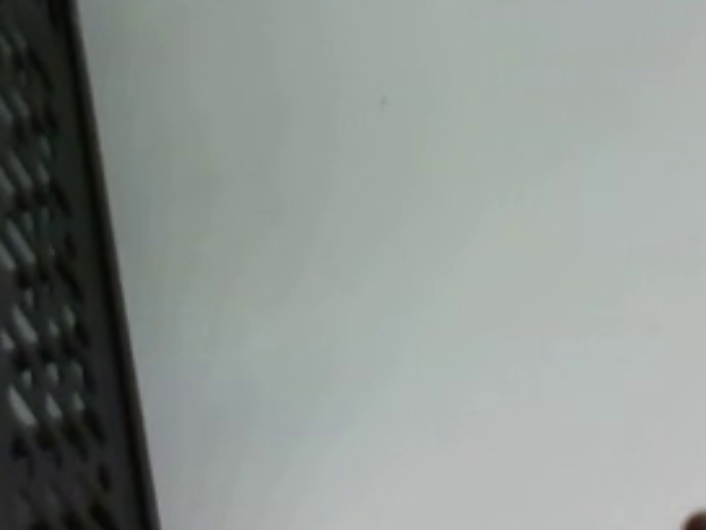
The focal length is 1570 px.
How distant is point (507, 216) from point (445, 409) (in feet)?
0.176

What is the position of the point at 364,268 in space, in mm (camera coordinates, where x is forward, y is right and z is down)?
(422, 3, 1)

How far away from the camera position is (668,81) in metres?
0.422

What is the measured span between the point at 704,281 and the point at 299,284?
10.2cm

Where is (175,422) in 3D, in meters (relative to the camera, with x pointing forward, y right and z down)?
(0.419, -0.047, 0.042)

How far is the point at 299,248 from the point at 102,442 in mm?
83

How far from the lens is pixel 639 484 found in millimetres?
387

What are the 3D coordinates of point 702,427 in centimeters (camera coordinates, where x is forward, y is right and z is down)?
(38.8, 8.1, 3.8)

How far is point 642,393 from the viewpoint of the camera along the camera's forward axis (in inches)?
15.52

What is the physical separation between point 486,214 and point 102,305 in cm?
10.4

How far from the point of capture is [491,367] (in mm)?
405

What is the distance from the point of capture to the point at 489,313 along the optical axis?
0.410 meters

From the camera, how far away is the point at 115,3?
0.472 meters

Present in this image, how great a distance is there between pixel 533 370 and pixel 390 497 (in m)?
0.048

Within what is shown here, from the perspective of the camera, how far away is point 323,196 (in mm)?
432

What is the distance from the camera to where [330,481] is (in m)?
0.403

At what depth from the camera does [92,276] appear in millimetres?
409

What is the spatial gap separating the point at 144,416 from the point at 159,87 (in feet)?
0.329
